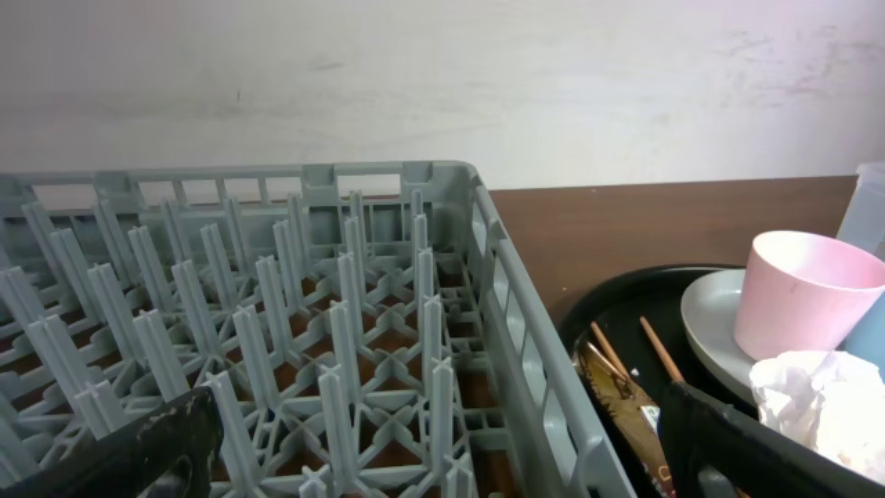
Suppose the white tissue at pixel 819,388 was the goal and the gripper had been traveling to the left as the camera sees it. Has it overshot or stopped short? overshot
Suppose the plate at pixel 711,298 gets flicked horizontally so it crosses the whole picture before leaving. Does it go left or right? left
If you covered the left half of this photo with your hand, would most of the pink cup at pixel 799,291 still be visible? yes
